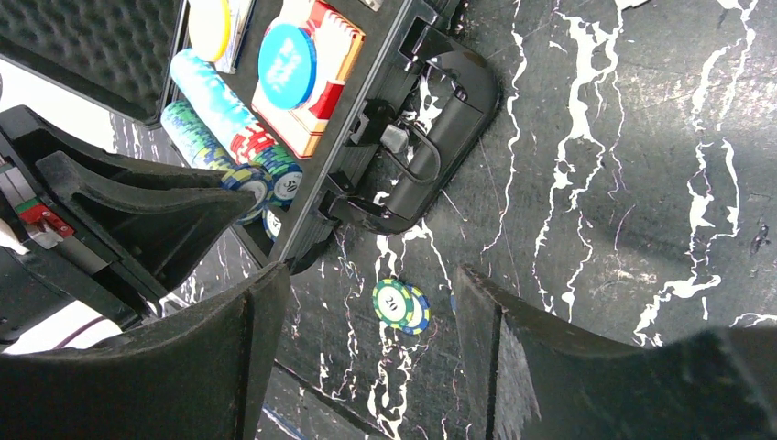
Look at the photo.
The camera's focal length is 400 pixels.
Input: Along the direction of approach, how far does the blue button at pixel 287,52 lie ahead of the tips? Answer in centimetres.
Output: 14.8
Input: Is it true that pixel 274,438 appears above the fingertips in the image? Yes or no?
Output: no
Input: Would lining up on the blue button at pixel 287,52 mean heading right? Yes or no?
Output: no
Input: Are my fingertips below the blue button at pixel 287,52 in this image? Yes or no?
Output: yes
